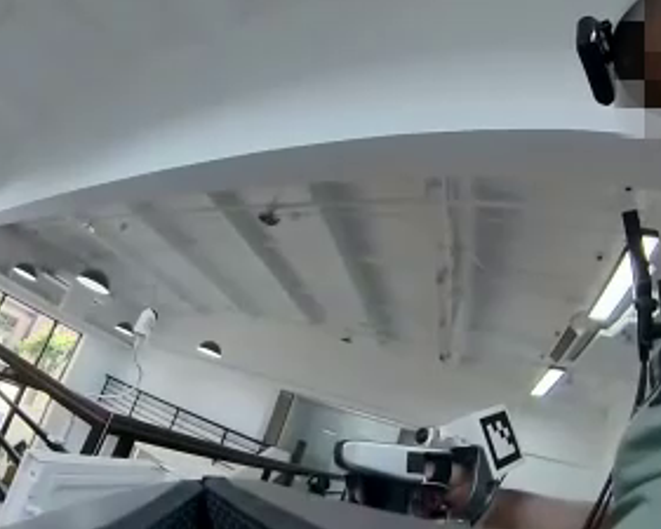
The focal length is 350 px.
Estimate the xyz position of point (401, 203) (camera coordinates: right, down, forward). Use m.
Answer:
(0.644, -0.550, 3.396)

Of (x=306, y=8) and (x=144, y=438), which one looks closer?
(x=144, y=438)

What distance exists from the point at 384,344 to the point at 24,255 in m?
6.764

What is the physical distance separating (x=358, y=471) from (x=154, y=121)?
7.613 ft

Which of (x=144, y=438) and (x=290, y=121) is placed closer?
(x=144, y=438)

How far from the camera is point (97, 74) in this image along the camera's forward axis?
2739mm

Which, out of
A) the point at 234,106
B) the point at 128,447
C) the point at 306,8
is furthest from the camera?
the point at 306,8

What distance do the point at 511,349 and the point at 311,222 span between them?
3.430m

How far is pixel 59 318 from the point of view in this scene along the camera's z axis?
4.986 meters

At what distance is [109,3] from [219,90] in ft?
4.974

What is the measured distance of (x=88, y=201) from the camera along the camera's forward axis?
197.4 cm

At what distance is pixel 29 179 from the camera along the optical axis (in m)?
2.585

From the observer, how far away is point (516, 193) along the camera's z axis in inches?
118.72

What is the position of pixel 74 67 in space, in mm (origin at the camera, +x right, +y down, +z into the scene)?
(-2308, -2069, 2668)

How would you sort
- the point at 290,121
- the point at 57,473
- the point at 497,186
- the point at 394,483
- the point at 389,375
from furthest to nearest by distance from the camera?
1. the point at 389,375
2. the point at 497,186
3. the point at 290,121
4. the point at 57,473
5. the point at 394,483

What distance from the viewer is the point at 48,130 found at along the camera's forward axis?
127.28 inches

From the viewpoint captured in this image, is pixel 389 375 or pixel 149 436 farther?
pixel 389 375

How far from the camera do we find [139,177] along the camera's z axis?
1.667 metres

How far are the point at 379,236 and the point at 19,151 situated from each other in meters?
4.687

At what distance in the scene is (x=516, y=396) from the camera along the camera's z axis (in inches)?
224.51

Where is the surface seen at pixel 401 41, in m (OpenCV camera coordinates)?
(0.359, -0.969, 1.535)

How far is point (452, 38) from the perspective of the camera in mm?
1433

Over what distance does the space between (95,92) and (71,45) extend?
572 millimetres
